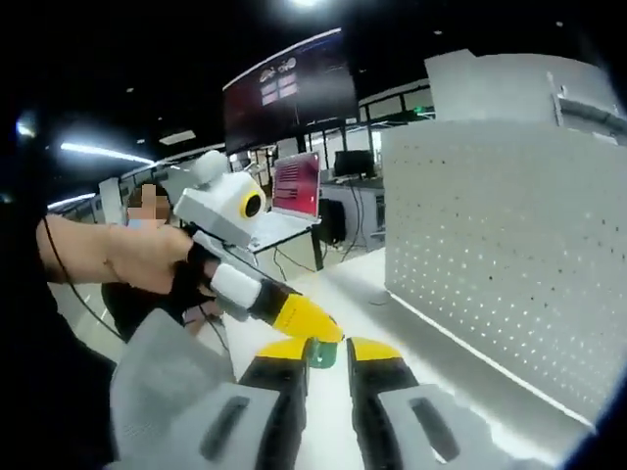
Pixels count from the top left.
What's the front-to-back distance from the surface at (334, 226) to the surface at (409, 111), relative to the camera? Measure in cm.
44 centimeters
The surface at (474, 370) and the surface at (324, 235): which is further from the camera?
the surface at (324, 235)
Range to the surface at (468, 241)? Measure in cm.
26 centimeters
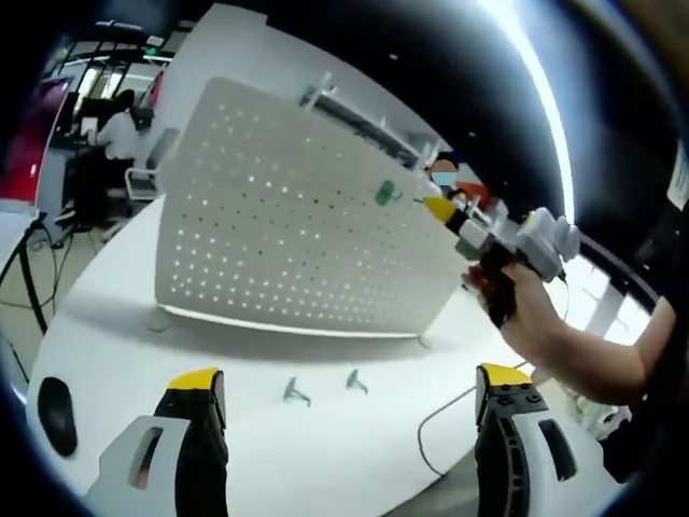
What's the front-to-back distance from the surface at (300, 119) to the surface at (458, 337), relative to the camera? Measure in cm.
55 centimeters
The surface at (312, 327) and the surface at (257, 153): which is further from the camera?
the surface at (312, 327)
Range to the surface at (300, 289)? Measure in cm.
40 centimeters
